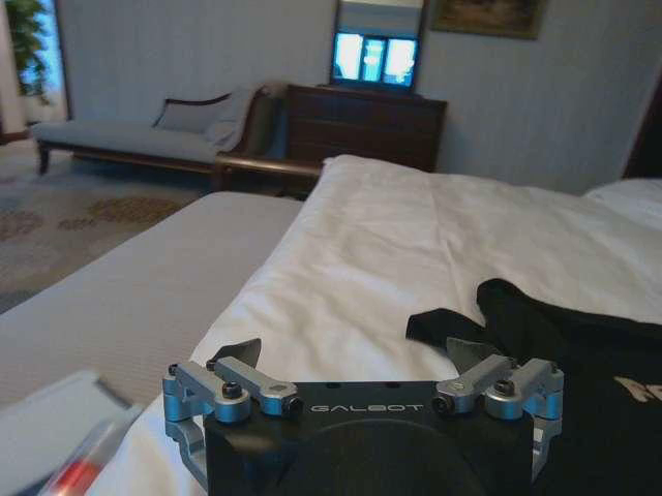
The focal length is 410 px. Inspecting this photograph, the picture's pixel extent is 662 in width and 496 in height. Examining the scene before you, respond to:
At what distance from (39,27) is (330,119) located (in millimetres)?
3504

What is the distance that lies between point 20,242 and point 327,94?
2.073 m

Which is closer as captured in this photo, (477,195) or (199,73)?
(477,195)

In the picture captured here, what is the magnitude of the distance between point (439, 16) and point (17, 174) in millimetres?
3435

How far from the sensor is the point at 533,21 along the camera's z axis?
301.7 cm

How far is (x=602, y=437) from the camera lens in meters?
0.367

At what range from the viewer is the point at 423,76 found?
3246mm

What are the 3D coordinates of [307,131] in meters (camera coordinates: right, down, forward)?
(-0.188, -0.900, 3.029)

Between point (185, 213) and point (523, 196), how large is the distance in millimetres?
1098

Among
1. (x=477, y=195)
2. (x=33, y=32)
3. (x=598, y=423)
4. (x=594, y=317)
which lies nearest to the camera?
(x=598, y=423)

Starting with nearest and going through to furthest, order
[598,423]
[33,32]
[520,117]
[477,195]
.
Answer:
[598,423]
[477,195]
[520,117]
[33,32]

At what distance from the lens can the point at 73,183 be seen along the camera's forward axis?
3048mm

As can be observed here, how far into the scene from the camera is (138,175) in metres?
3.431

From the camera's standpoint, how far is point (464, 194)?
121.1 cm

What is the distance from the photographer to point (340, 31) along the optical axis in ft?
10.394

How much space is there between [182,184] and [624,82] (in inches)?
138.54

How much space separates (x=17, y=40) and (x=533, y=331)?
5.598 meters

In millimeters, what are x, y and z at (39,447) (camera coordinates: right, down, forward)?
(-341, 227, 471)

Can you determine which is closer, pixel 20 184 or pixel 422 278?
pixel 422 278

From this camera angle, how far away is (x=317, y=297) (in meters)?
0.548

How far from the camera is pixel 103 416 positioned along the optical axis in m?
0.519

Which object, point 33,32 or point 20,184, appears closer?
point 20,184

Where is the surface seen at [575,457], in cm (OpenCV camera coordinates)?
(20.4, 17.2, 34.1)
